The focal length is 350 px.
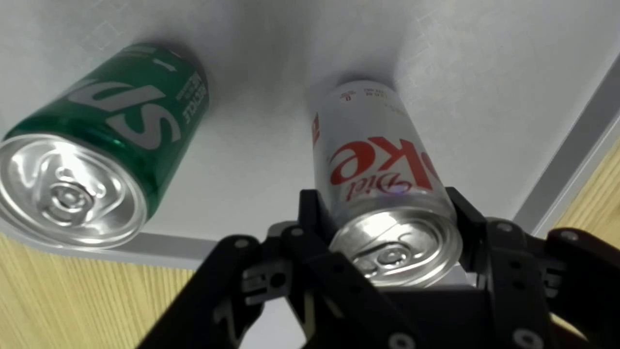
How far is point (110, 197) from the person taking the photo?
0.131 meters

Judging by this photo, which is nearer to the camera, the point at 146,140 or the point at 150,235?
the point at 146,140

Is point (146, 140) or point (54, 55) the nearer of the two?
point (146, 140)

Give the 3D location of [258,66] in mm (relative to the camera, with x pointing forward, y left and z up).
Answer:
(209, 32, 62)

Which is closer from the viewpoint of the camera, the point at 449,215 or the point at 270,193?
the point at 449,215

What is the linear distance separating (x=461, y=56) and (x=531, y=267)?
152mm

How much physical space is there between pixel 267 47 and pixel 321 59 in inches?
1.27

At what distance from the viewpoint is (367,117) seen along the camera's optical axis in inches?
6.60

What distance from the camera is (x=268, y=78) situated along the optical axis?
214 millimetres

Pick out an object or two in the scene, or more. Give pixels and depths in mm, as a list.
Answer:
- tray [498, 106]: 225 mm
- silver Diet Coke can [373, 140]: 153 mm
- Sprite can [121, 117]: 134 mm

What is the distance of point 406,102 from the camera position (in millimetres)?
223

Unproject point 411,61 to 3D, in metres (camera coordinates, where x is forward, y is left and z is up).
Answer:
(0.209, -0.058, 0.065)

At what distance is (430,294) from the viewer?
9.2cm

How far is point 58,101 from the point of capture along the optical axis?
133mm

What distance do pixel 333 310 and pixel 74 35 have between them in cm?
21.1

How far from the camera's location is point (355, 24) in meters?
0.198

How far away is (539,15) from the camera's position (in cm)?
19.6

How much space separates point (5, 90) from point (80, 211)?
14.4cm
